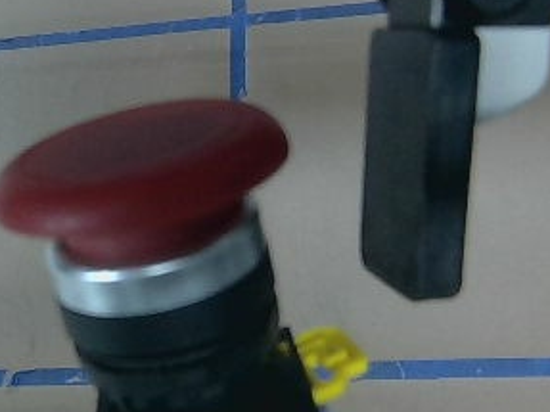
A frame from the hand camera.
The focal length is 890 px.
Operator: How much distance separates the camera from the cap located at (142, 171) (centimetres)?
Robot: 11.3 cm.
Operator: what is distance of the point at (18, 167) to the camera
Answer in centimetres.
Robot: 11.8 cm.
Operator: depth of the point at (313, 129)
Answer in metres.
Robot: 0.549 m.
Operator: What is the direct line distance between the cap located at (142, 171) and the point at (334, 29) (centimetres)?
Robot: 48.4 cm.
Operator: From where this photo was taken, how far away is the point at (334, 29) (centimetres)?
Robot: 58.1 cm.
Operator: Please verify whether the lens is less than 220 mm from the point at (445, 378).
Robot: No.
